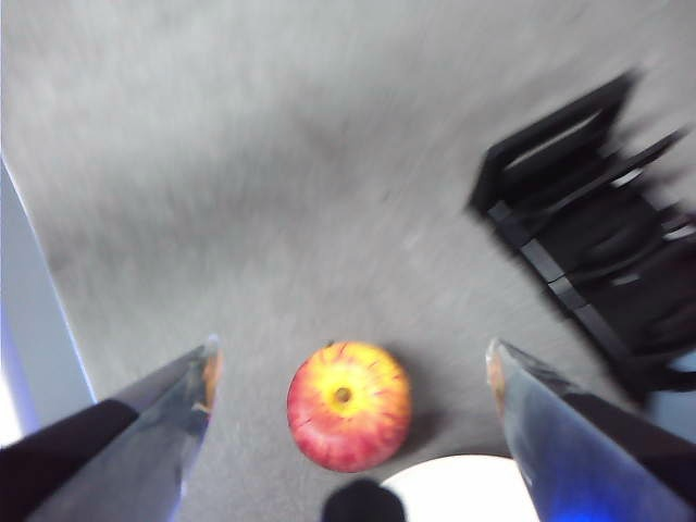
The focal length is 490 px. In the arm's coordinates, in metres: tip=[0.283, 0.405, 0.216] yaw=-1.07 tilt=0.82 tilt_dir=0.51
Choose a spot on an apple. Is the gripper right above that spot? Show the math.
Apple: at (348, 405)
Spot straight below the gripper: (353, 419)
Offset right in the picture ≈ -0.003 m
Offset up in the picture ≈ 0.007 m
Picture right, in the arm's axes = (cos(yaw), sin(yaw)) = (cos(-1.07), sin(-1.07)) = (0.480, -0.877)
Picture up, in the arm's axes = (-sin(yaw), cos(yaw)) = (0.877, 0.480)
Move = offset right × picture right + offset up × picture up = -0.003 × (0.480, -0.877) + 0.007 × (0.877, 0.480) = (0.005, 0.006) m
Target = tip + move = (0.283, 0.405) + (0.005, 0.006) = (0.288, 0.411) m
Length of the move = √(0.005² + 0.006²) = 0.008 m
Lined up (within 0.02 m)? 0.008 < 0.02, so yes
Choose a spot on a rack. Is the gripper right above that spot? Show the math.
Rack: at (587, 251)
Spot straight below the gripper: (353, 419)
Offset right in the picture ≈ 0.155 m
Offset up in the picture ≈ 0.114 m
Picture right, in the arm's axes = (cos(yaw), sin(yaw)) = (cos(-1.07), sin(-1.07)) = (0.480, -0.877)
Picture up, in the arm's axes = (-sin(yaw), cos(yaw)) = (0.877, 0.480)
Move = offset right × picture right + offset up × picture up = 0.155 × (0.480, -0.877) + 0.114 × (0.877, 0.480) = (0.174, -0.081) m
Target = tip + move = (0.283, 0.405) + (0.174, -0.081) = (0.457, 0.324) m
Length of the move = √(0.174² + (-0.081)²) = 0.192 m
Lined up (within 0.02 m)? 0.192 ≥ 0.02, so no
